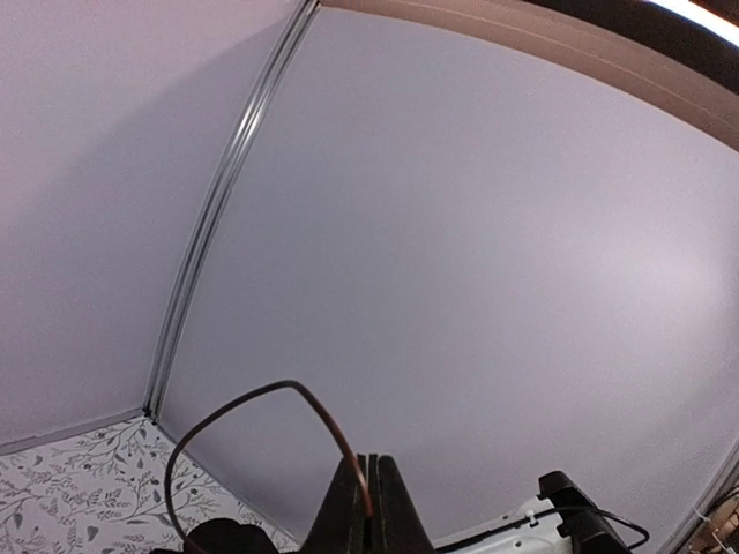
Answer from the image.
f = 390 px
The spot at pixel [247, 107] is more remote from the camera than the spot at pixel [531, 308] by 15.2cm.
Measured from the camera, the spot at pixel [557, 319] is 51.9cm away.
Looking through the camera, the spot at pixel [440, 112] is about 58.6cm away.
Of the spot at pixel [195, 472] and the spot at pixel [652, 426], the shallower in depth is the spot at pixel [652, 426].
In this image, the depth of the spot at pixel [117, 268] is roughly 57.5cm.
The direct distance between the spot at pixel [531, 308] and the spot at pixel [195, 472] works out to 66.6cm.
